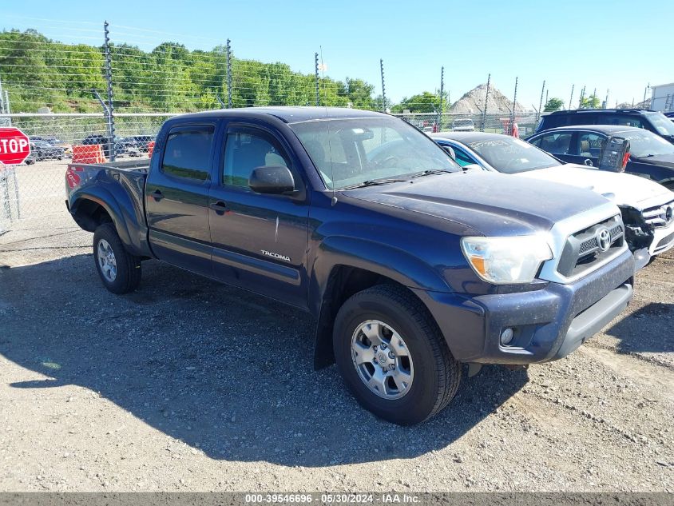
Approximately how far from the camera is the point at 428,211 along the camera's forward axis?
11.1ft

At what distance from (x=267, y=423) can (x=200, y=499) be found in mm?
761

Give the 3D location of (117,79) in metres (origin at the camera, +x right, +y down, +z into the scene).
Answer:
(-6.49, -5.13, 16.89)

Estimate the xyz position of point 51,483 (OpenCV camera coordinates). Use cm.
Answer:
(-153, 124, 307)

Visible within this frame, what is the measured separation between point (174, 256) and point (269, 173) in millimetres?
1853

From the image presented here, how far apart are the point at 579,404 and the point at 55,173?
2023 centimetres

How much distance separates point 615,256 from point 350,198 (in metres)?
1.75

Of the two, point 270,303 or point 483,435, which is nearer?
point 483,435

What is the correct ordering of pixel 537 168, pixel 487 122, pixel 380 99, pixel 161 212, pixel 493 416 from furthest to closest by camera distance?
pixel 487 122
pixel 380 99
pixel 537 168
pixel 161 212
pixel 493 416

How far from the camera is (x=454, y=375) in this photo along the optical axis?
328 cm

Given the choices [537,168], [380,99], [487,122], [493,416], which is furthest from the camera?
[487,122]

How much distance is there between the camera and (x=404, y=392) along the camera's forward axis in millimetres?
3422

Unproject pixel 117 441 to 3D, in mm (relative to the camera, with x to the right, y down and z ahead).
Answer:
(-1323, 1137, 3440)

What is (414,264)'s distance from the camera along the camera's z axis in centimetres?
320

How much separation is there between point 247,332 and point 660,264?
16.3 ft

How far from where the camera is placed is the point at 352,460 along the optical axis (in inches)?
127

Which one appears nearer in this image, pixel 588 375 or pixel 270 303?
pixel 588 375

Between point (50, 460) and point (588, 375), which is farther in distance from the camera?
point (588, 375)

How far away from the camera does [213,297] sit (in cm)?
597

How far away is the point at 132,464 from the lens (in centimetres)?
321

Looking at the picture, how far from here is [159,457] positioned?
327cm

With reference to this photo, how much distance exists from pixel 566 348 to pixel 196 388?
2.49 meters

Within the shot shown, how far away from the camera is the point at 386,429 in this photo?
3.49 meters
